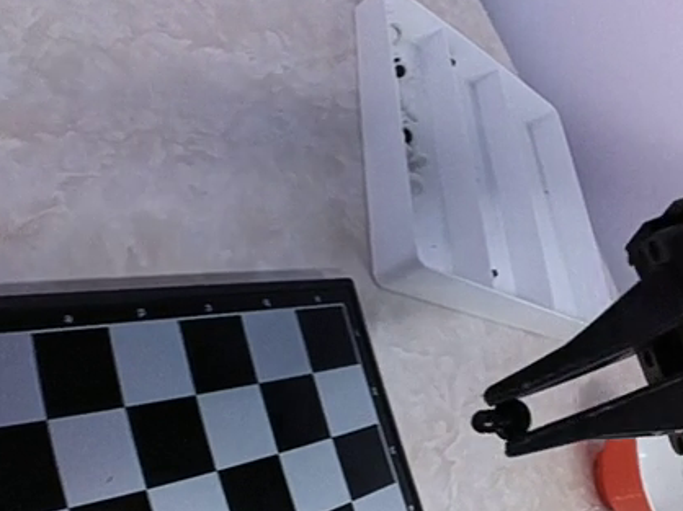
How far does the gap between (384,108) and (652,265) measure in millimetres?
239

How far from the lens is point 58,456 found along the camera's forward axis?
0.179 metres

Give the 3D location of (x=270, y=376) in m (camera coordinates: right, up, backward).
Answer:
(-0.032, -0.053, -0.253)

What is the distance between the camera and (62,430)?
0.184m

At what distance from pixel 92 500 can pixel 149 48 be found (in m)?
0.235

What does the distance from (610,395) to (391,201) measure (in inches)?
12.55

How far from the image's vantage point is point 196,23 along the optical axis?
0.334m

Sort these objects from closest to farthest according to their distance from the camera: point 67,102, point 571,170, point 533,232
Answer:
point 67,102
point 533,232
point 571,170

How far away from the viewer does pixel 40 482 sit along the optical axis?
0.561 ft

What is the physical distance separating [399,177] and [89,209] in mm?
186

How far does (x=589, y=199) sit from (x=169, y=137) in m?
0.581

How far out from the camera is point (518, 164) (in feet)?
1.605

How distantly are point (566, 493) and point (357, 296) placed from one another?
24.1 cm

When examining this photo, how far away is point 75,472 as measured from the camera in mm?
181

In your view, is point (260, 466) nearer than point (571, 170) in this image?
Yes

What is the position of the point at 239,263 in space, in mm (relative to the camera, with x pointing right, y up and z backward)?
(-51, -4, -288)

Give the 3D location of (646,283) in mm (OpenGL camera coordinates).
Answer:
(102, -9, -176)

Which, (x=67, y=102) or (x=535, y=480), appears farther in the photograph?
(x=535, y=480)

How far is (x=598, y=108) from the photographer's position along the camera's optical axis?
2.216 ft

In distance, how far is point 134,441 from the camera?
200mm

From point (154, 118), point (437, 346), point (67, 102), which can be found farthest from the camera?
point (437, 346)

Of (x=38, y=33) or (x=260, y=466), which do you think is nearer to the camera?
(x=260, y=466)

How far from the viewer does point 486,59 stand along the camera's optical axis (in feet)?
1.703
